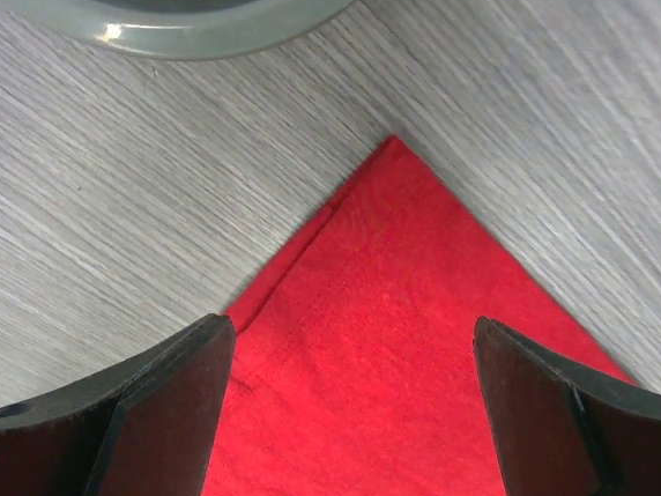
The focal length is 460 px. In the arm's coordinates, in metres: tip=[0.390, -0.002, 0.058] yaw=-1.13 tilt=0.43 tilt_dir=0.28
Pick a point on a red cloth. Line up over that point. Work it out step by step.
Red cloth: at (353, 442)
Where the gripper would land: (345, 272)
Offset right in the image: about 0.003 m
Offset up in the image: about -0.100 m
Image right, in the arm's axes = (cos(yaw), sin(yaw)) = (cos(-1.13), sin(-1.13)) = (0.427, -0.904)
Image up, in the arm's axes = (-sin(yaw), cos(yaw)) = (0.904, 0.427)
Move = offset right * image right + offset up * image up = 0.003 * (0.427, -0.904) + (-0.100) * (0.904, 0.427) = (-0.089, -0.045) m
Target = tip + move = (0.390, -0.002) + (-0.089, -0.045) = (0.301, -0.047) m
Distance to move = sqrt((-0.089)^2 + (-0.045)^2) = 0.100 m
Lined up to begin with (within 0.02 m)? 0.100 >= 0.02, so no
